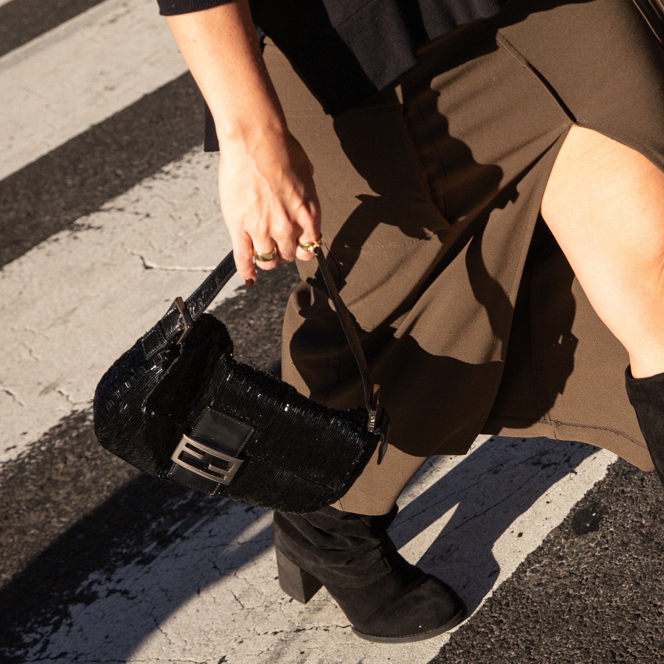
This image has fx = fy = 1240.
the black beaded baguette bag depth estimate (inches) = 42
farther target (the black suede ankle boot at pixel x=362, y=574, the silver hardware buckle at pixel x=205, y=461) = black suede ankle boot
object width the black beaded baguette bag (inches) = 10
